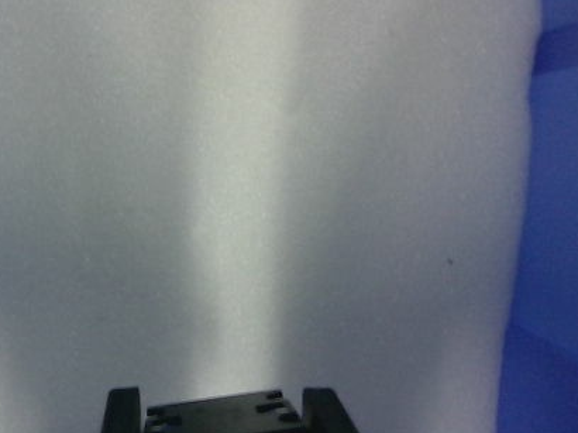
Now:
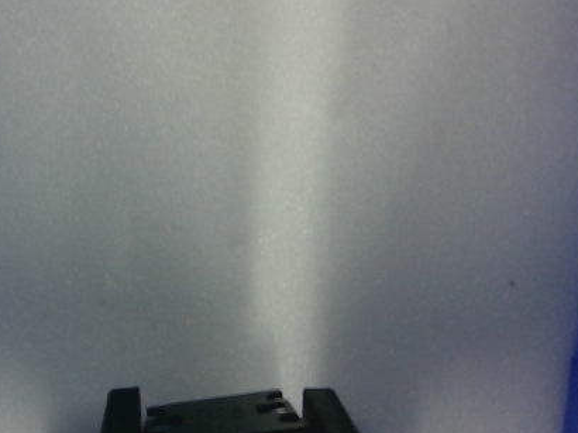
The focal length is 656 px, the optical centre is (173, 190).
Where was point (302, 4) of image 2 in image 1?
[259, 11]
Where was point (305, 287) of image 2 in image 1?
[264, 264]
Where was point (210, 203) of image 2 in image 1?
[178, 189]
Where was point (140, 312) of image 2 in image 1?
[115, 287]
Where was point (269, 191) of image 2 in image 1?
[231, 177]
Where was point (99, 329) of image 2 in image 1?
[78, 302]
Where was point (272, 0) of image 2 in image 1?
[233, 7]
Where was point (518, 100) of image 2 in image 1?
[453, 97]
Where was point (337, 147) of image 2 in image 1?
[292, 138]
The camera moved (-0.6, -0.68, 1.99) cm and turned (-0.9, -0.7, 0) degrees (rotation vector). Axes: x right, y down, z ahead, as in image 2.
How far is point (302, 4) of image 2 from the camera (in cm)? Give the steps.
Same point in image 1: (259, 11)
Lens distortion: small
With the camera's turn undone = (259, 11) rotated by (0.9, 0.7, 0) degrees = (268, 0)
Disparity in x = 268 - 302 = -34 px
Pixels from centre = 268 - 173 = 95 px
Depth = (focal length * move right - pixels from centre * move ahead) / disparity = (656 * (-0.6) - 95 * 1.99) / (-34) = (-393.6 - 189.05) / (-34) = -582.65 / (-34) = 17.1 cm
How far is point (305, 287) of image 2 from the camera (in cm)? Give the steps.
Same point in image 1: (264, 264)
Lens distortion: small
With the camera's turn undone = (264, 264) rotated by (0.9, 0.7, 0) degrees = (272, 254)
Disparity in x = 272 - 305 = -33 px
Pixels from centre = 272 - 173 = 99 px
Depth = (focal length * move right - pixels from centre * move ahead) / disparity = (656 * (-0.6) - 99 * 1.99) / (-33) = (-393.6 - 197.01) / (-33) = -590.61 / (-33) = 17.9 cm
